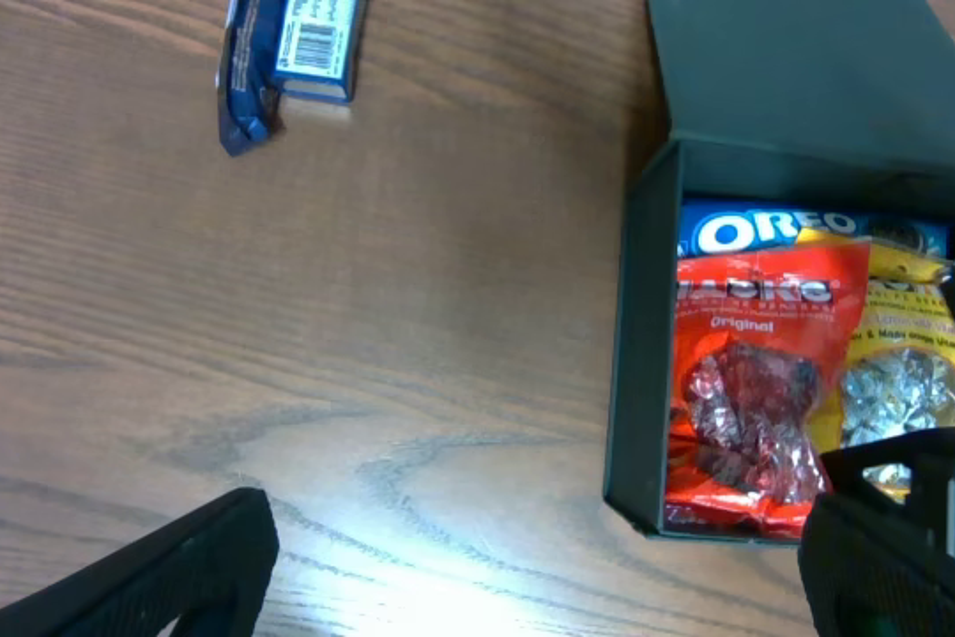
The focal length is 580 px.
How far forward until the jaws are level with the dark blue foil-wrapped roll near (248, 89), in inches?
9.8 inches.
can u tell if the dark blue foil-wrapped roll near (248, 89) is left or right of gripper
Left.
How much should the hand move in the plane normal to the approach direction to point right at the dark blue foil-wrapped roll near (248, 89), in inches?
Left: 5.8 inches / up: 1.9 inches.
